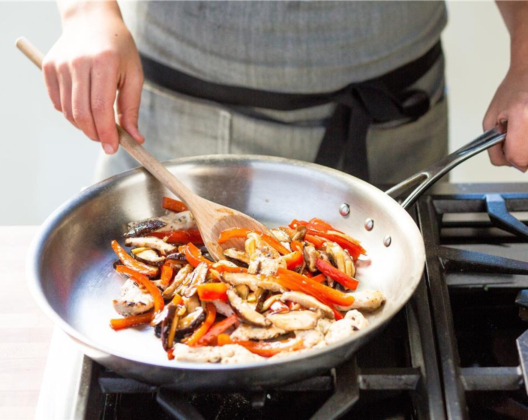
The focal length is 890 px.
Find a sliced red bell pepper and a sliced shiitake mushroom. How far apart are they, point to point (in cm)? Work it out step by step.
Sliced red bell pepper: at (265, 346), depth ≈ 62.4 cm
Sliced shiitake mushroom: at (307, 302), depth ≈ 64.6 cm
Difference in the image plane ≈ 4.1 cm
Depth difference = 64.6 - 62.4 = 2.2 cm
Straight-line distance = √(difference in the image plane² + depth difference²) = √(4.1² + 2.2²) = 4.7 cm
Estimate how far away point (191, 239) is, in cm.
75.3
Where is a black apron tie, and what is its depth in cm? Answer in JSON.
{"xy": [345, 112], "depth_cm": 89.6}
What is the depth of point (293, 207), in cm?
77.7
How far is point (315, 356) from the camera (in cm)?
56.4
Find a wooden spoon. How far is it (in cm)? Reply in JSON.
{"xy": [193, 201], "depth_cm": 73.5}
